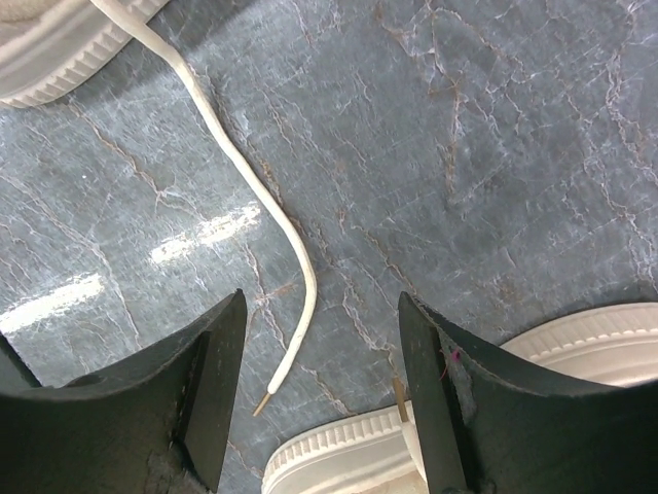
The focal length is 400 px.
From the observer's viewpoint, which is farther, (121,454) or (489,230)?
(489,230)

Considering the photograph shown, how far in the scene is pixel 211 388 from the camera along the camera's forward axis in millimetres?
105

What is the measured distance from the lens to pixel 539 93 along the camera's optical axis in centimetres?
16.8

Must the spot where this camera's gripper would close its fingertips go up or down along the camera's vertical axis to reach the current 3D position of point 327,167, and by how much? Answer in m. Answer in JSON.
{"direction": "up", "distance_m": 0.057}

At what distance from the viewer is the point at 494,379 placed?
0.074 meters

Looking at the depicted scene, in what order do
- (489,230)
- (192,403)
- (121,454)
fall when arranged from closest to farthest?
(121,454)
(192,403)
(489,230)

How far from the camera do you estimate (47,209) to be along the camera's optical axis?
0.616 ft

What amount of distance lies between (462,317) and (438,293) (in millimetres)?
19

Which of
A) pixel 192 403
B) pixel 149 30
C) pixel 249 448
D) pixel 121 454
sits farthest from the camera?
pixel 249 448

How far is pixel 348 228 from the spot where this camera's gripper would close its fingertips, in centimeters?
5.1

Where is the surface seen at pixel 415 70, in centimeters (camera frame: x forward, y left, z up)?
(16.5, -3.7, 7.3)

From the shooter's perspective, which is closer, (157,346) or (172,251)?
(157,346)

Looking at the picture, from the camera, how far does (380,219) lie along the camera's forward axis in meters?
0.187

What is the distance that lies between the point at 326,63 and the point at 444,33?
0.049 m

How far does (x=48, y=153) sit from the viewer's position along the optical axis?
17.9cm

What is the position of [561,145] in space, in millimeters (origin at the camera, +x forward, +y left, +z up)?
(175, -103, 45)

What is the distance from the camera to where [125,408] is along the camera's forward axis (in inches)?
2.41

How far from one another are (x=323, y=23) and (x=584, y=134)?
121mm

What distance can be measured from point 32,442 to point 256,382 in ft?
0.590

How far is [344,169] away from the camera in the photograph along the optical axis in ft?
0.590

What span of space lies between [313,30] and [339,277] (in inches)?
4.29

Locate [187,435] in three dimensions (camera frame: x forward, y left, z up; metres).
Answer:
(0.088, 0.031, -0.041)

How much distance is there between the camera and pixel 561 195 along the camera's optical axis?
0.182 metres

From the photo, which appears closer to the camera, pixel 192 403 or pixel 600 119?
pixel 192 403

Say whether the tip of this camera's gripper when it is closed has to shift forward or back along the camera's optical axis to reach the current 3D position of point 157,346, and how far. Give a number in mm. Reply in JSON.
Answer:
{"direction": "back", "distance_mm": 51}

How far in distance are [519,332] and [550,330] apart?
0.016 metres

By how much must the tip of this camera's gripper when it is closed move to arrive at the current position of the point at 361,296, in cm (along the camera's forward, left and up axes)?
(5.2, -1.9, -0.4)
